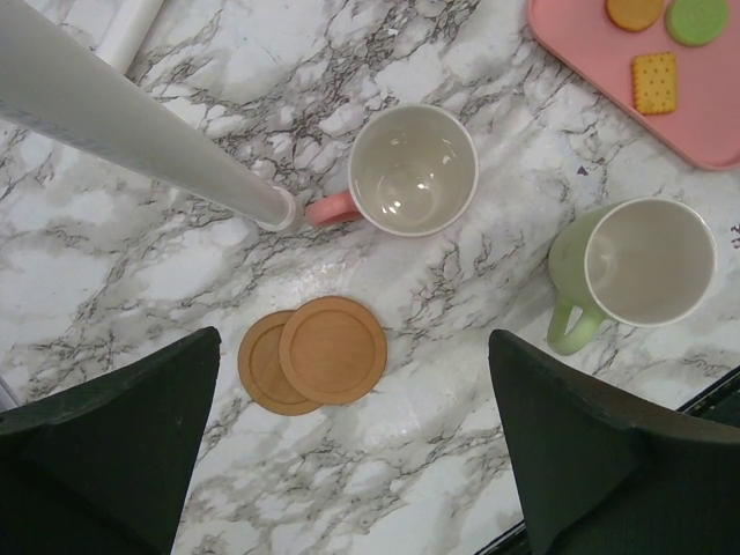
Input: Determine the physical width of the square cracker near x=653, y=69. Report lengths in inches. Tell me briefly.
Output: The square cracker near x=653, y=69 has a width of 1.3 in.
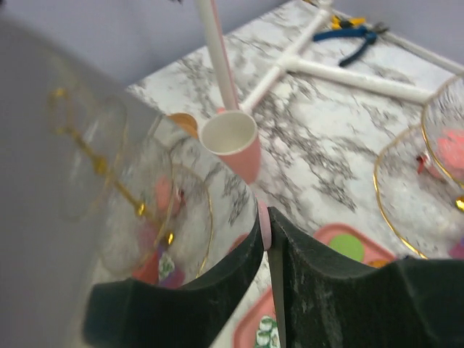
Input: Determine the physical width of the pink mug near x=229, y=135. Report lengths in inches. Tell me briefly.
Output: The pink mug near x=229, y=135 has a width of 3.7 in.
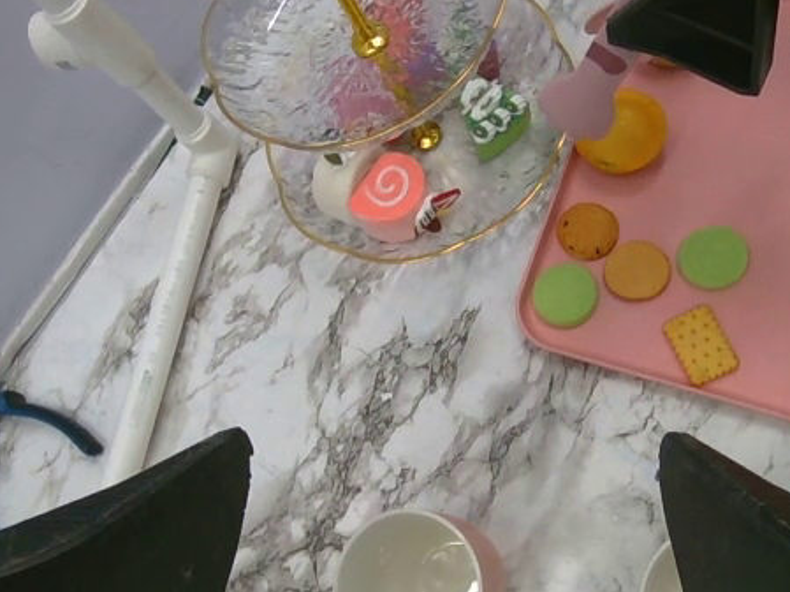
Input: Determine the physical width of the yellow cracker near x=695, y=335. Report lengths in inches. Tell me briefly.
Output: The yellow cracker near x=695, y=335 has a width of 1.3 in.
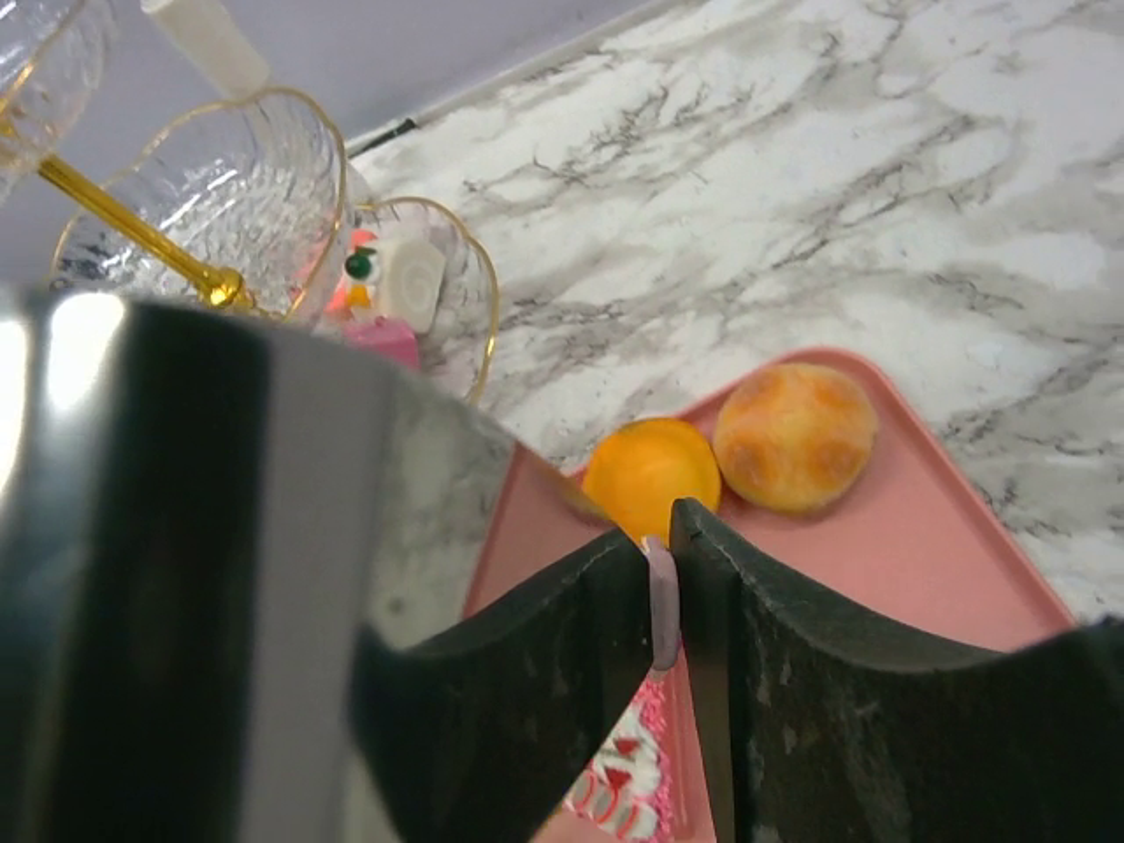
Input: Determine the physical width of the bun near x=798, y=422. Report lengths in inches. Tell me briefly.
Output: The bun near x=798, y=422 has a width of 2.5 in.
